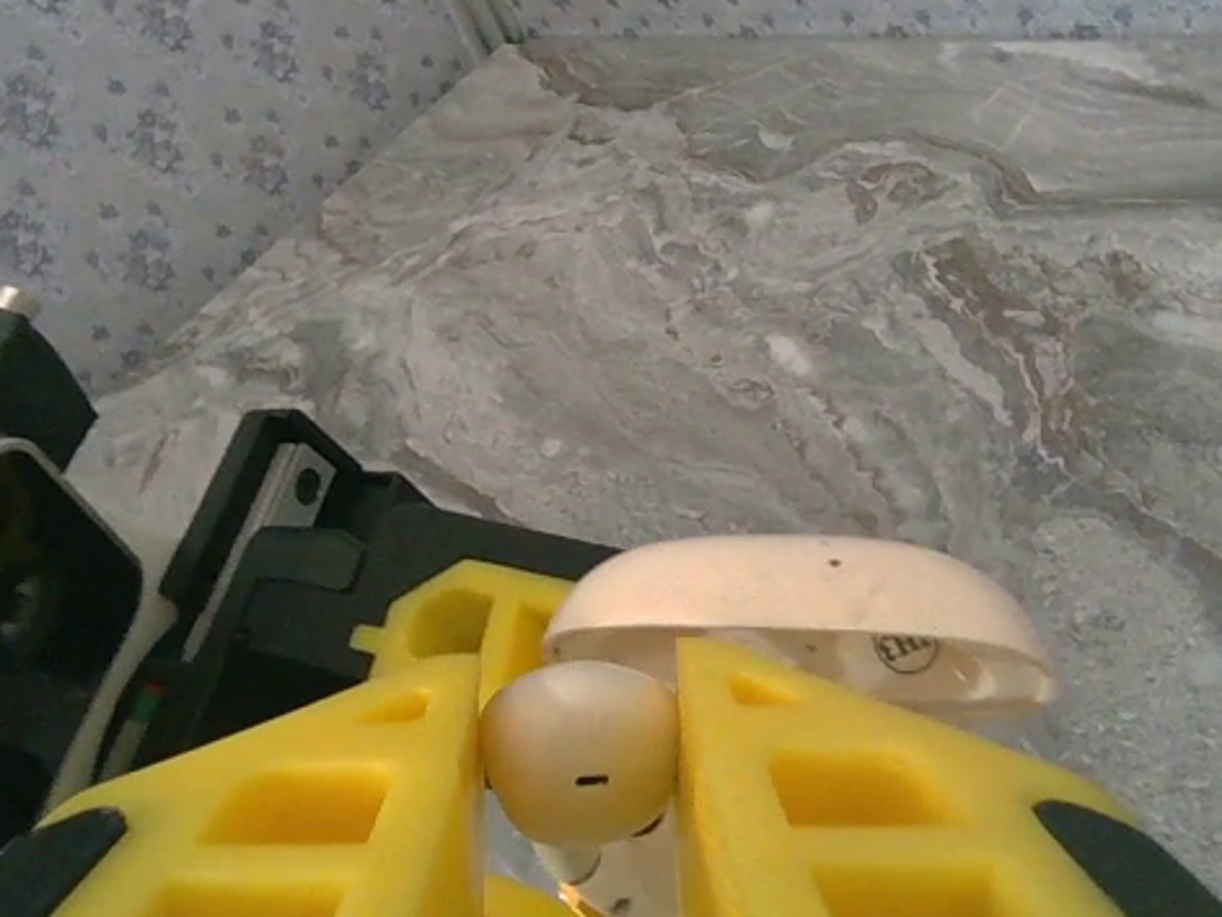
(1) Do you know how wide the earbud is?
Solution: About 0.7 inches.
